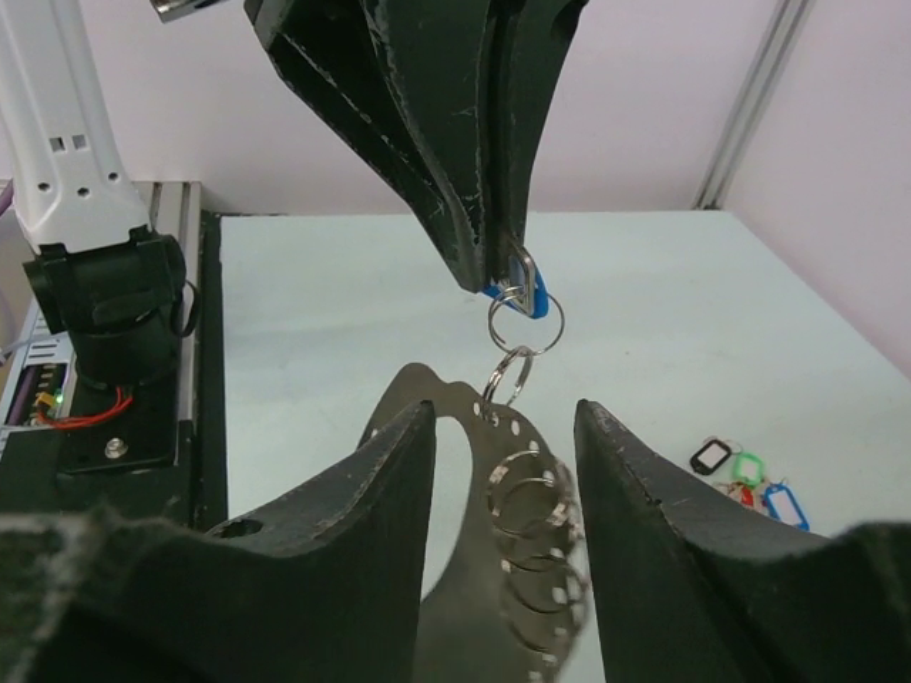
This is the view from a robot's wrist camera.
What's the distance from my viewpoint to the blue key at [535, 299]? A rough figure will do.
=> Roughly 0.15 m.
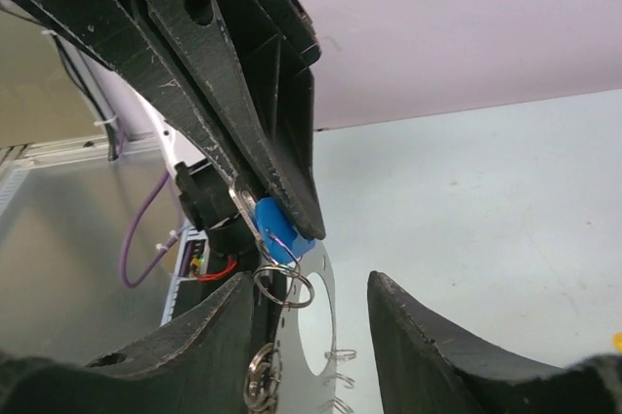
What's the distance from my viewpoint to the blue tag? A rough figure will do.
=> Roughly 0.14 m.
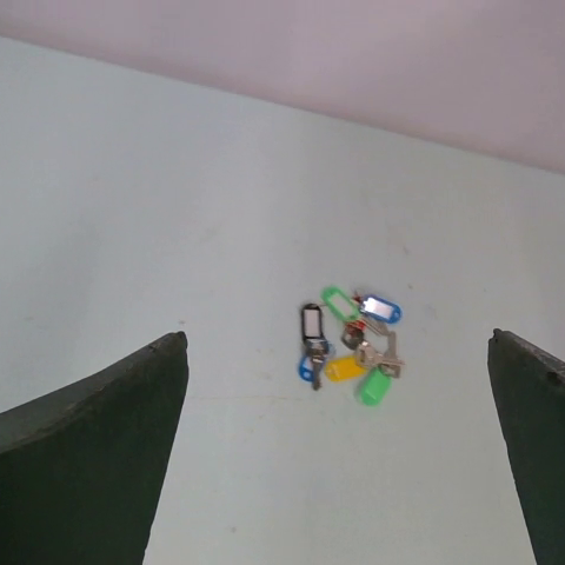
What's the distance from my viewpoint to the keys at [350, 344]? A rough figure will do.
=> Roughly 0.53 m.
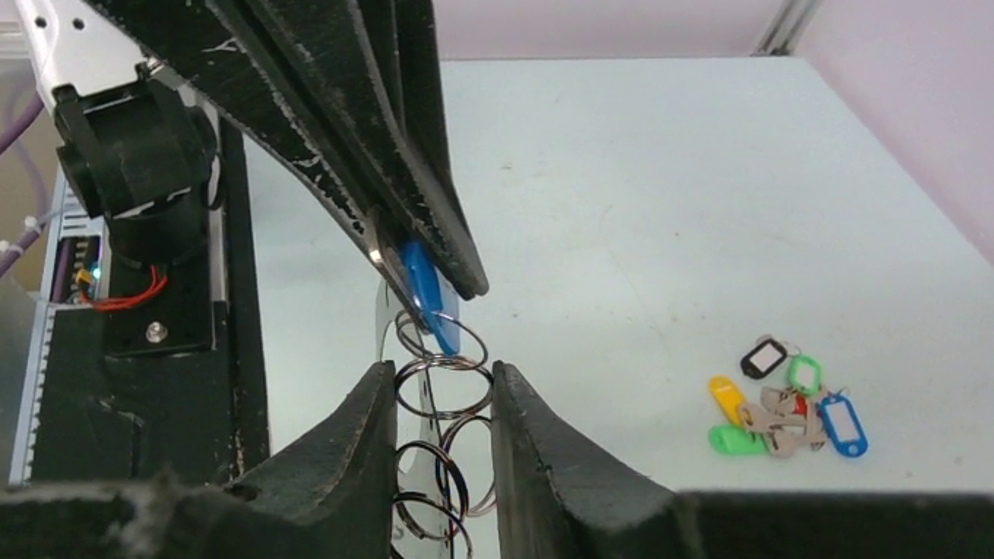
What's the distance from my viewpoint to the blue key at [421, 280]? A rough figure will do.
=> Roughly 0.13 m.
